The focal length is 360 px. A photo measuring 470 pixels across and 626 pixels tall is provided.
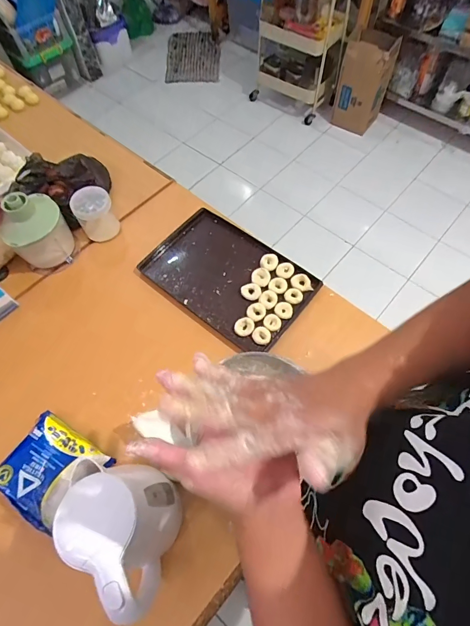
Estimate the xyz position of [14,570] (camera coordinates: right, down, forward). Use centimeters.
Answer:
(-35.8, 41.8, 58.6)

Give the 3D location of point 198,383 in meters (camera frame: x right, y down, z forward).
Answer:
(-0.030, 0.058, 0.295)

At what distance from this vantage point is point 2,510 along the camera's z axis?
0.627 m

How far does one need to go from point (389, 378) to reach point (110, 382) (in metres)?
0.569

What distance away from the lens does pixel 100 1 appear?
2.048 m

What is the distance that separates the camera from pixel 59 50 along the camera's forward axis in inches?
76.43

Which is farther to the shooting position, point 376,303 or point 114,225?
point 376,303

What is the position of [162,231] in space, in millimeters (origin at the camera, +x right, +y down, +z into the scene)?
(-176, -198, 878)

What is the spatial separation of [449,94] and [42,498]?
2.316 m

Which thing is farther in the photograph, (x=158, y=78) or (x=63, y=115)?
(x=158, y=78)

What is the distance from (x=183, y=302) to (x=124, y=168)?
1.455 ft

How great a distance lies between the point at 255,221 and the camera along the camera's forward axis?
1.940 metres

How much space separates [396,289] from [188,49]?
189.6 centimetres

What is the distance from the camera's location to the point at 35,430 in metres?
0.641

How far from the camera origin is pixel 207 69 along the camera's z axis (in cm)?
213.3

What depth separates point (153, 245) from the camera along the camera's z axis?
85.9 cm

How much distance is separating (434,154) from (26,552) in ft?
7.623

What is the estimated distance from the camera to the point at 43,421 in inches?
25.81

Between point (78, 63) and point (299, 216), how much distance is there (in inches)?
61.31

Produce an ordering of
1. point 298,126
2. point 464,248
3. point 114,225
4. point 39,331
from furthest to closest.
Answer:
point 298,126
point 464,248
point 114,225
point 39,331

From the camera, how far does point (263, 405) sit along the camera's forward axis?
290 millimetres

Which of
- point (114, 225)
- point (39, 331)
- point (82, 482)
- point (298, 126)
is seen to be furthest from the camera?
point (298, 126)

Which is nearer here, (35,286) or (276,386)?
(276,386)
